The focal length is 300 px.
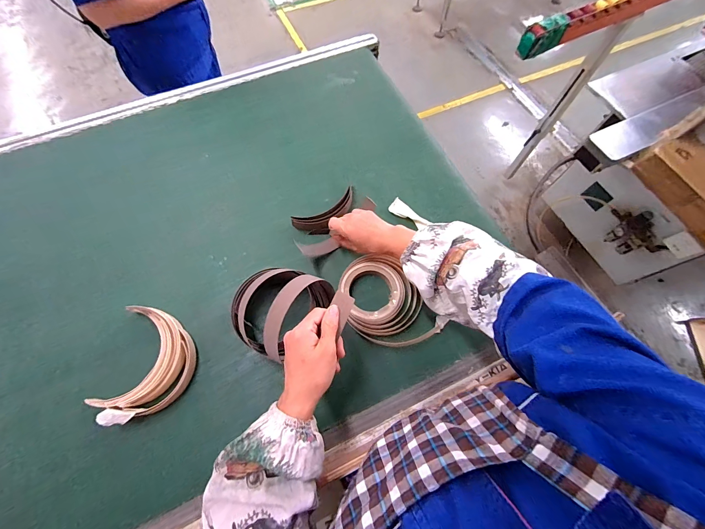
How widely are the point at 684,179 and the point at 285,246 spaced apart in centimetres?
78.2

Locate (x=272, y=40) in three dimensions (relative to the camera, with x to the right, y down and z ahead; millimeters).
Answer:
(-578, -1620, 2153)

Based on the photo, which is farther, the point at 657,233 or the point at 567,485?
the point at 657,233

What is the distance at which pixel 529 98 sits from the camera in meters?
2.038

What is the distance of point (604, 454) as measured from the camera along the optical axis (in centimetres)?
20.0

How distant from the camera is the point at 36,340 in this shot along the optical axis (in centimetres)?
51.4

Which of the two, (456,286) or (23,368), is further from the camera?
(23,368)

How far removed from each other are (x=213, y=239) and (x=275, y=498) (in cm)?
44.3

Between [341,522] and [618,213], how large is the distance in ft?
5.208

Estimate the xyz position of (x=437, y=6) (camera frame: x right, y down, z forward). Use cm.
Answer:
(61.9, -189.0, 217.4)

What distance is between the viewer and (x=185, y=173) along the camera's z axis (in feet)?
2.039

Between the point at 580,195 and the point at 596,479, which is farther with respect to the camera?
the point at 580,195

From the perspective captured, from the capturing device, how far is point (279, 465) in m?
0.285

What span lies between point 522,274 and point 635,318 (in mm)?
1839

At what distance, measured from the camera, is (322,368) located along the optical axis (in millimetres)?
328

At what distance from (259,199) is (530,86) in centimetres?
235.1

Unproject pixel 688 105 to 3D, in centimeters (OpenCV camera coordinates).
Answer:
(85.1, -40.2, 75.2)

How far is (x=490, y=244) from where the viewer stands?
43.2cm

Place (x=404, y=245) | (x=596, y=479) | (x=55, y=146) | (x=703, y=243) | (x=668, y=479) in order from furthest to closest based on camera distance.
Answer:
1. (x=703, y=243)
2. (x=55, y=146)
3. (x=404, y=245)
4. (x=596, y=479)
5. (x=668, y=479)

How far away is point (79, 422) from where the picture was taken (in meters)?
0.456

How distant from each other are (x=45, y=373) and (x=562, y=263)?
2.027 meters

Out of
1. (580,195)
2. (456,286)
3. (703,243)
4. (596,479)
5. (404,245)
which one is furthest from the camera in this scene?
(580,195)

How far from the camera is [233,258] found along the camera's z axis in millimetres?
574
